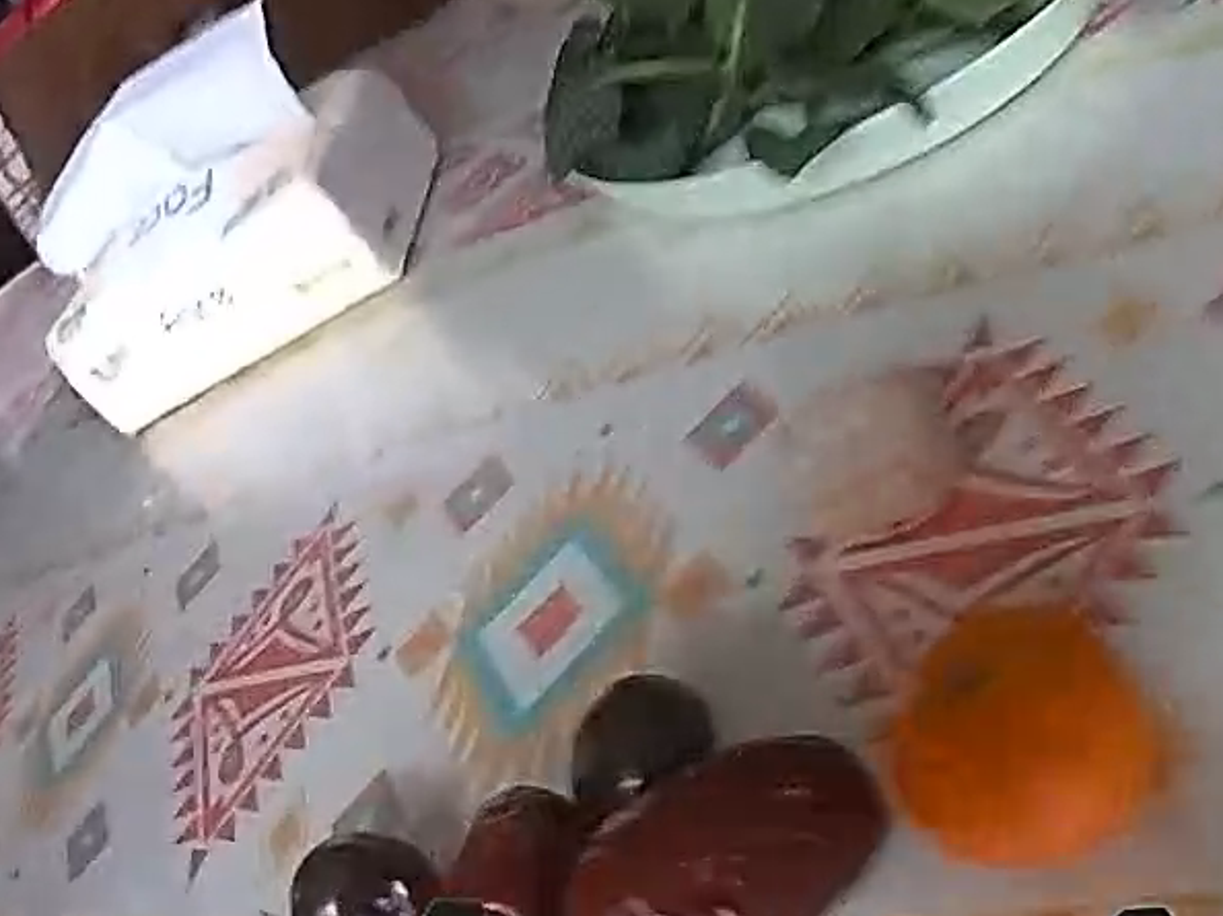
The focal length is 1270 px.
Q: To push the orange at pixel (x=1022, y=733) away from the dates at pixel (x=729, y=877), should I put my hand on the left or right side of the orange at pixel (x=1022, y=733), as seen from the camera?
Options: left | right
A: left
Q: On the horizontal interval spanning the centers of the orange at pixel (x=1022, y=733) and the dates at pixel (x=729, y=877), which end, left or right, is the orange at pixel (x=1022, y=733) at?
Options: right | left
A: right
